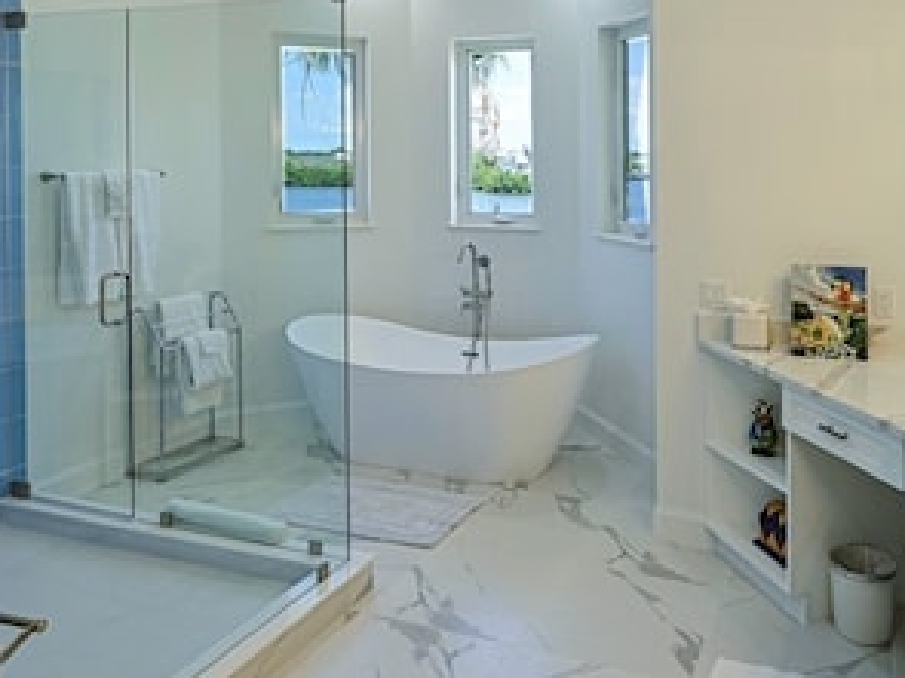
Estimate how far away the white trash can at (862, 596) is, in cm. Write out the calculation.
Edges: (863, 543), (861, 647)
Real size ≈ 31.9 cm
Size in pixels = sqrt((863 - 861)^2 + (647 - 543)^2) = 104 px
Focal length ≈ 970 px
Depth = focal length * real size / size in pixels = 970 * 31.9 / 104 = 297.5 cm
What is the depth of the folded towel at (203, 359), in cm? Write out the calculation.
Edges: (206, 328), (206, 388)
Real size ≈ 27.1 cm
Size in pixels = 388 - 328 = 60 px
Depth = focal length * real size / size in pixels = 970 * 27.1 / 60 = 438.1 cm
